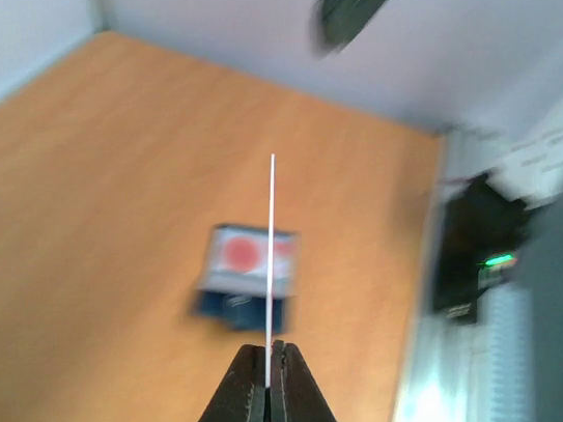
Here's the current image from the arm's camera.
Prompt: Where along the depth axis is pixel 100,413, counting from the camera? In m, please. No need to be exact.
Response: 0.38

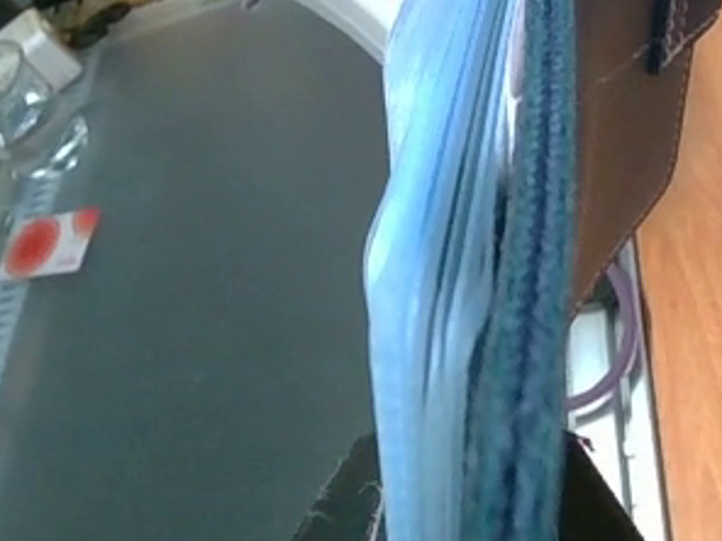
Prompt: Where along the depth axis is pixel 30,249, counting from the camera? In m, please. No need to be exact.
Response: 0.79

